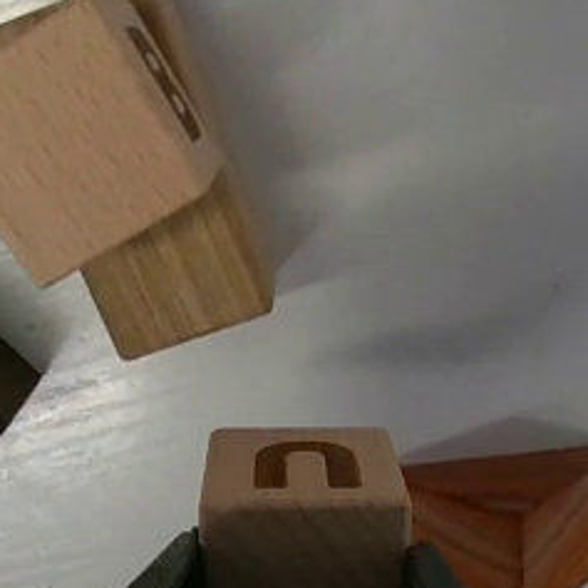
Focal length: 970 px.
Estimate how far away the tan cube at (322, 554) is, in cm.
13.6
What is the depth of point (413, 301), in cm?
20.5
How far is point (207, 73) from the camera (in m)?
0.186
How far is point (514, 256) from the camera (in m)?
0.202
